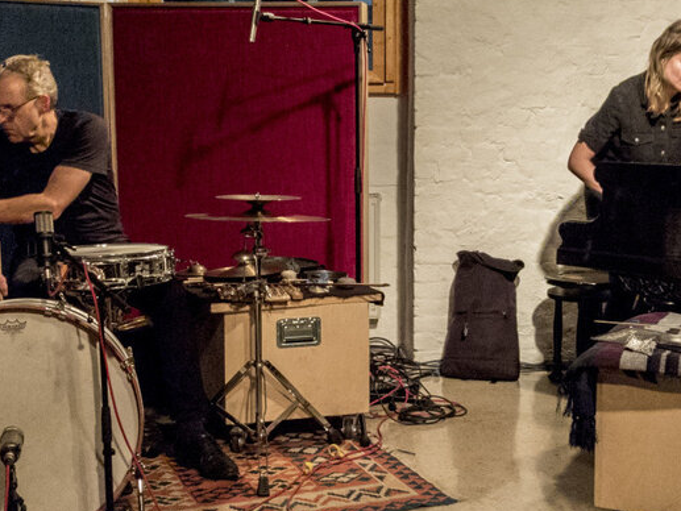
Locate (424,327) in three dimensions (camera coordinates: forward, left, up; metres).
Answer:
(4.81, -0.43, -0.37)

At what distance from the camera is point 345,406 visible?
144 inches

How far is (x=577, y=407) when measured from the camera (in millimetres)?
2700

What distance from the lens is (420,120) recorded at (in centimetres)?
470

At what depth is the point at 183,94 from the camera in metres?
4.25

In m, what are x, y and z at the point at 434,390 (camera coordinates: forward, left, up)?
(4.36, -0.43, -0.62)

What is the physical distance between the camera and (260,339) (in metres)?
3.39

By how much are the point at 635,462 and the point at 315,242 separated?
2095mm

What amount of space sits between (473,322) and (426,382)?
0.37 metres

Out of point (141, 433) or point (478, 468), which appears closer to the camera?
point (141, 433)

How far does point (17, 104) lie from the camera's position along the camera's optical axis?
3385 mm

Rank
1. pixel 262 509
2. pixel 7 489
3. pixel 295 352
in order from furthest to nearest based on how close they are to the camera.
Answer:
pixel 295 352
pixel 262 509
pixel 7 489

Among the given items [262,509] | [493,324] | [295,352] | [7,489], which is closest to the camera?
[7,489]

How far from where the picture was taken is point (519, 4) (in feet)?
15.2

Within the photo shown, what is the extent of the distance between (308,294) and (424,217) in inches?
50.5

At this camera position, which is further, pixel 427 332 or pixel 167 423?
pixel 427 332

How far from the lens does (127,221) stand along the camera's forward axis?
4275 millimetres

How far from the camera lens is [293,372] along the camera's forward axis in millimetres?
3589

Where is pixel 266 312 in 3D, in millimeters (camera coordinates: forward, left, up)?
(3534, 269, -211)

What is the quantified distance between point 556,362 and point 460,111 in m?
1.33

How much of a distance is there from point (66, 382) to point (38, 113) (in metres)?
1.28

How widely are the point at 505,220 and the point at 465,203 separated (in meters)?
0.22

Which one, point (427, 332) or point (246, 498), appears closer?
point (246, 498)
